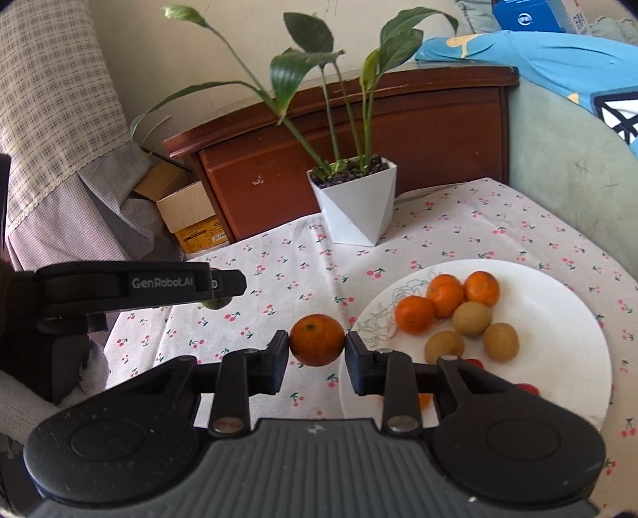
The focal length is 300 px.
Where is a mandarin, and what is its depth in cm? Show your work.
Location: (316, 345)
Edge pixels: (317, 313), (317, 366)
Size in pixels = 366 - 313 = 53 px
Real size: about 2.6 cm
Depth = focal length * real size / size in pixels = 300 * 2.6 / 53 = 14.7 cm
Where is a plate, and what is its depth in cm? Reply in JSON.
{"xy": [558, 318], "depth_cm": 17.2}
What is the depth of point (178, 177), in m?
0.658
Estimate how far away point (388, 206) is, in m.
0.318
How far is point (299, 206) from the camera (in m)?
0.399
